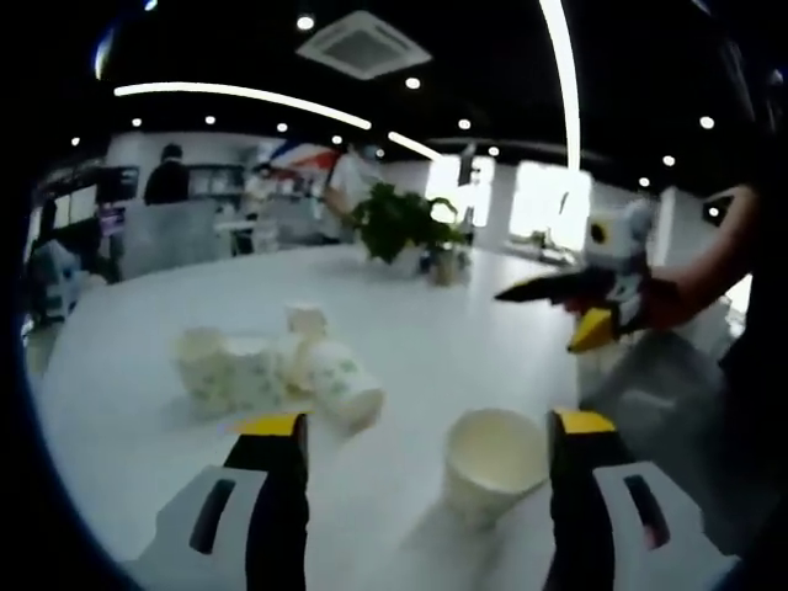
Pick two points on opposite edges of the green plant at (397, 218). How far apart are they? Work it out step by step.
Real span ≈ 30.7 cm
Opposite edges: (359, 230), (451, 203)
Span in pixels = √((451 − 359)² + (230 − 203)²) = 96 px
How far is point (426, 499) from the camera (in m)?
0.176
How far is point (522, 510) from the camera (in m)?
0.163
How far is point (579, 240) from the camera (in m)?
4.425
